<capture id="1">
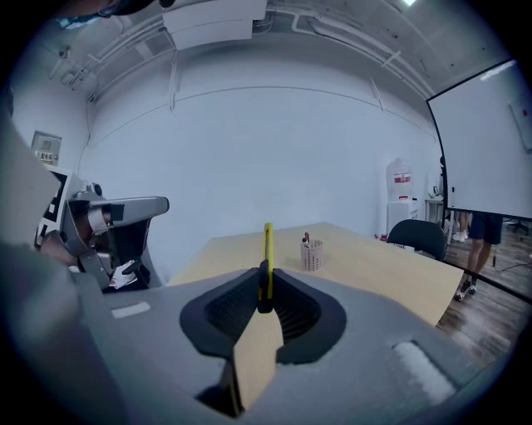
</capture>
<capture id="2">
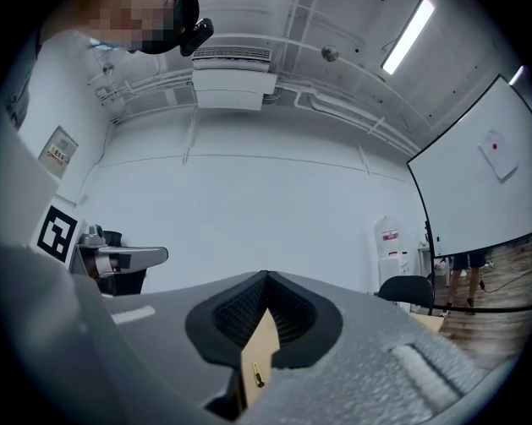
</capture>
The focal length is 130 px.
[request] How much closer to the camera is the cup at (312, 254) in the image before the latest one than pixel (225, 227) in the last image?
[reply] 67.7 centimeters
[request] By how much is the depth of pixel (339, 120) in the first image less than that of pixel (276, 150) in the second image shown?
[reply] 40.7 centimeters
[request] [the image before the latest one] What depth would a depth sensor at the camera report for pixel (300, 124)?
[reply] 94.6 centimeters
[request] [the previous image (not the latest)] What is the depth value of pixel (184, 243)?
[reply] 96.5 centimeters
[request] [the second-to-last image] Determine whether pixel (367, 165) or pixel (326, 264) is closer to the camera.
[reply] Pixel (326, 264)
